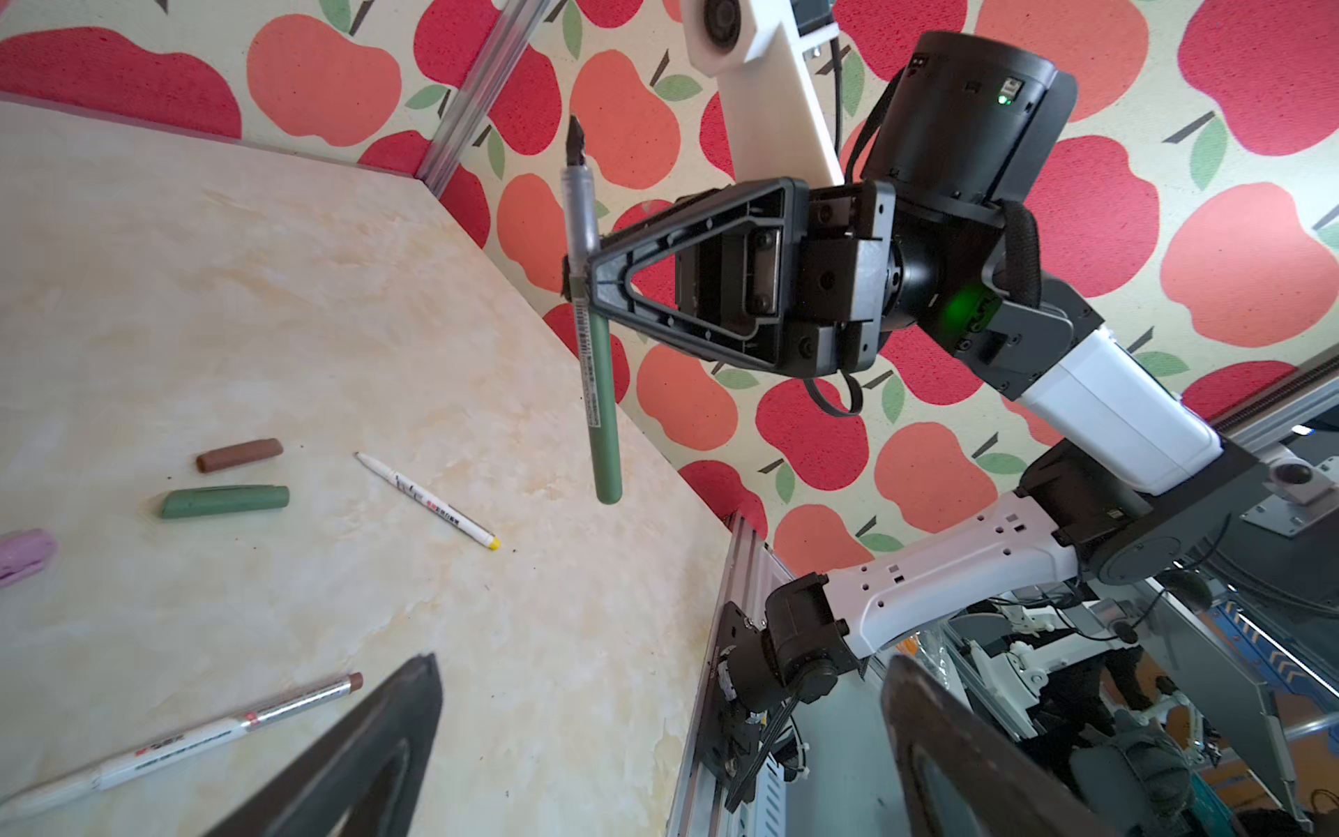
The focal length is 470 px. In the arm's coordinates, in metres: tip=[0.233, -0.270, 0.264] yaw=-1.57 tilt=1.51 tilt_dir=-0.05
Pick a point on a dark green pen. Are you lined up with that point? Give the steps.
Dark green pen: at (596, 377)
Where the gripper would land if lowered vertically: below the image
Gap right in the image ≈ -0.026 m
Gap up in the image ≈ 0.090 m
Image right, in the arm's axes = (cos(yaw), sin(yaw)) = (cos(-1.57), sin(-1.57)) = (0.001, -1.000)
Image up, in the arm's axes = (-sin(yaw), cos(yaw)) = (1.000, 0.001)
Move = gap right · image right + gap up · image up = -0.026 · (0.001, -1.000) + 0.090 · (1.000, 0.001) = (0.090, 0.026) m
Target = tip + move = (0.233, -0.270) + (0.090, 0.026) = (0.323, -0.244) m
Distance to move = √(0.090² + 0.026²) = 0.094 m
Lined up (within 0.02 m)? 0.094 ≥ 0.02, so no
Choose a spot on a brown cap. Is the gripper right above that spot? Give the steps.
Brown cap: at (240, 455)
Where the gripper would land if lowered vertically: below the image
Gap right in the image ≈ -0.147 m
Gap up in the image ≈ 0.193 m
Image right, in the arm's axes = (cos(yaw), sin(yaw)) = (cos(-1.57), sin(-1.57)) = (0.001, -1.000)
Image up, in the arm's axes = (-sin(yaw), cos(yaw)) = (1.000, 0.001)
Move = gap right · image right + gap up · image up = -0.147 · (0.001, -1.000) + 0.193 · (1.000, 0.001) = (0.193, 0.147) m
Target = tip + move = (0.233, -0.270) + (0.193, 0.147) = (0.426, -0.123) m
Distance to move = √(0.193² + 0.147²) = 0.243 m
Lined up (within 0.02 m)? 0.243 ≥ 0.02, so no
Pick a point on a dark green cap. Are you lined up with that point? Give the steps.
Dark green cap: at (225, 501)
Where the gripper would land if lowered vertically: below the image
Gap right in the image ≈ -0.133 m
Gap up in the image ≈ 0.162 m
Image right, in the arm's axes = (cos(yaw), sin(yaw)) = (cos(-1.57), sin(-1.57)) = (0.001, -1.000)
Image up, in the arm's axes = (-sin(yaw), cos(yaw)) = (1.000, 0.001)
Move = gap right · image right + gap up · image up = -0.133 · (0.001, -1.000) + 0.162 · (1.000, 0.001) = (0.162, 0.133) m
Target = tip + move = (0.233, -0.270) + (0.162, 0.133) = (0.395, -0.137) m
Distance to move = √(0.162² + 0.133²) = 0.210 m
Lined up (within 0.02 m)? 0.210 ≥ 0.02, so no
